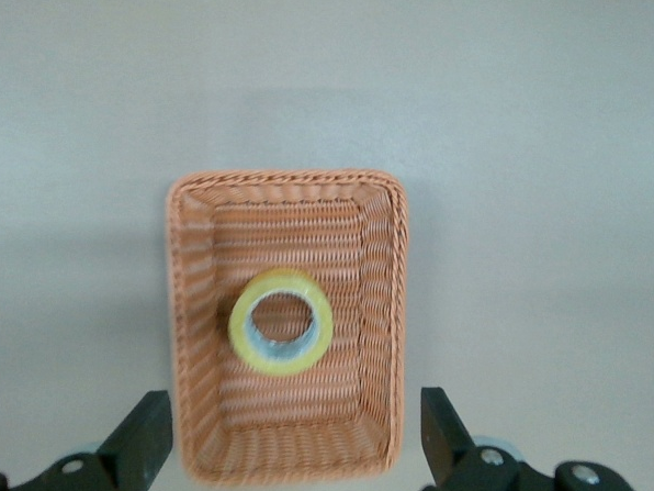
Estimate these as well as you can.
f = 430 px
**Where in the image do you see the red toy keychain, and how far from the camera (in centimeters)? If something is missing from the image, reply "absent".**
absent

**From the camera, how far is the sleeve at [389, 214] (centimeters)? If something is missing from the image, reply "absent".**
absent

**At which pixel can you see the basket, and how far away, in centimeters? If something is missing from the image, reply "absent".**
[380, 305], 47.2 cm

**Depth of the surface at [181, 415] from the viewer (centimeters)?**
Approximately 44.6 cm

